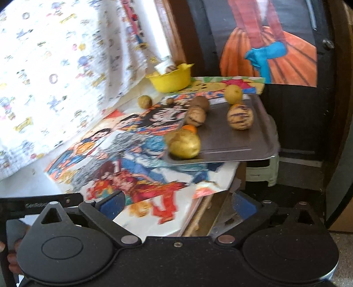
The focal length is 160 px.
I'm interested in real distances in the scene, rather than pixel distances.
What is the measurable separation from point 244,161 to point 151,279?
235 mm

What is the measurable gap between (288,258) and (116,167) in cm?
31.9

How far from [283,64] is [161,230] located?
959mm

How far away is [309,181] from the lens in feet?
2.67

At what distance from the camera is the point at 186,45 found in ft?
2.40

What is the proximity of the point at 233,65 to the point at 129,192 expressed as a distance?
899mm

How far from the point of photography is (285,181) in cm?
89.3

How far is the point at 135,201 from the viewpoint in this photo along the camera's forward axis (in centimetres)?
24.1

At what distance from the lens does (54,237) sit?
4.5cm

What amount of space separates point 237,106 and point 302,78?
0.75 m

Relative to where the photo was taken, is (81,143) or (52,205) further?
(81,143)

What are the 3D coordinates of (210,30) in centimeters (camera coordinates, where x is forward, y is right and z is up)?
(74.4, 18.8, 69.3)

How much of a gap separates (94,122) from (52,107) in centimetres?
17.7

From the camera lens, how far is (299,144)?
0.90 metres

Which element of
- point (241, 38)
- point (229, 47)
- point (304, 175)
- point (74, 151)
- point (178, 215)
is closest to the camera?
point (178, 215)

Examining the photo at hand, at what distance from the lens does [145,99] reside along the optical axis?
1.847ft

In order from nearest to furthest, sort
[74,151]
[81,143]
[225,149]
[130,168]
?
[225,149]
[130,168]
[74,151]
[81,143]

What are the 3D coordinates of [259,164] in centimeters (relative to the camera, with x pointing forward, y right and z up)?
(82.9, 44.8, -7.0)

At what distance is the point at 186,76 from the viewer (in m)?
0.65

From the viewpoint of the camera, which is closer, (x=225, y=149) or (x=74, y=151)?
(x=225, y=149)

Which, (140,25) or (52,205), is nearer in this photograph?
(52,205)

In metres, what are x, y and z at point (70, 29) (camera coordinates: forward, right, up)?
(0.347, -0.365, 0.414)

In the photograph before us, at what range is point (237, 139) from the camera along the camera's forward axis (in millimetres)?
299
